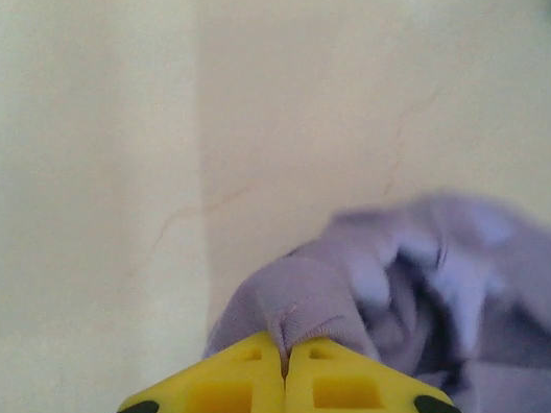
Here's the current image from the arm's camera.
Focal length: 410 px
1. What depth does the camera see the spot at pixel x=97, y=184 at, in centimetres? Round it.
Depth: 32 centimetres.
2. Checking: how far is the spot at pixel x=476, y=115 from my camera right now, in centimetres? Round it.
About 41 centimetres from the camera.
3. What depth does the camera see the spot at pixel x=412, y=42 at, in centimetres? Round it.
It's roughly 44 centimetres from the lens.
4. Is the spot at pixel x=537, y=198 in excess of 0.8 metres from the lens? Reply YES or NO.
NO
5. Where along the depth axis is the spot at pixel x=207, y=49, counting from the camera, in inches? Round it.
Around 15 inches.
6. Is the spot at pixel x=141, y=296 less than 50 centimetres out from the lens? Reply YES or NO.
YES
